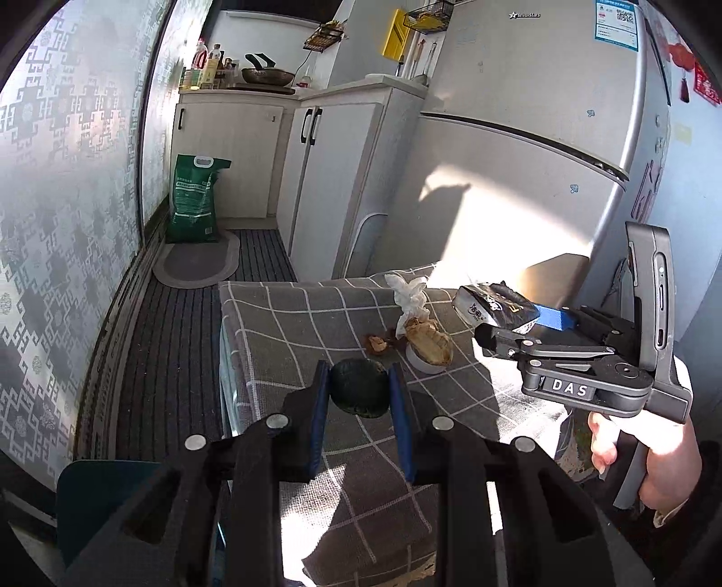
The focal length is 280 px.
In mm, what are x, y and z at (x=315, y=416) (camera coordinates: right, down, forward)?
(-14, 38, 83)

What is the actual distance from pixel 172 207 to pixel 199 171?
218 millimetres

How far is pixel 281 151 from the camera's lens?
1188 millimetres

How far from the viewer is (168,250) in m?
1.018

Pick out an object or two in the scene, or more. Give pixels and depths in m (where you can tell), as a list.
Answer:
- small white cup (426, 365): 0.213 m
- patterned wall (59, 203)
- green sack (193, 198): 1.044 m
- silver fridge (541, 134): 0.241 m
- oval mat (198, 267): 0.990 m
- small brown scrap (377, 344): 0.220 m

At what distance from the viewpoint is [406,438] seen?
0.252 feet

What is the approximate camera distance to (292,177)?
3.461 ft

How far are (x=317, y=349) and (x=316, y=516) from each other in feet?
0.394

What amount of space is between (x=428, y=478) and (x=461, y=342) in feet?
0.698

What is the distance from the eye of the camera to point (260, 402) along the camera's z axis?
12.7 centimetres

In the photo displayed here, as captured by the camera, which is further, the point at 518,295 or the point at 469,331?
the point at 469,331

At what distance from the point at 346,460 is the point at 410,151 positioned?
534 mm

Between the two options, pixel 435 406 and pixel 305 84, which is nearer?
pixel 435 406

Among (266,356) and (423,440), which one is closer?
(423,440)

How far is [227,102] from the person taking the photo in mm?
926

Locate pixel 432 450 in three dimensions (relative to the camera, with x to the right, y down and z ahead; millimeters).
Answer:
(22, 45, 71)

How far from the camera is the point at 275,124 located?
1.091 meters

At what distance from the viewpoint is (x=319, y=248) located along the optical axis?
764mm
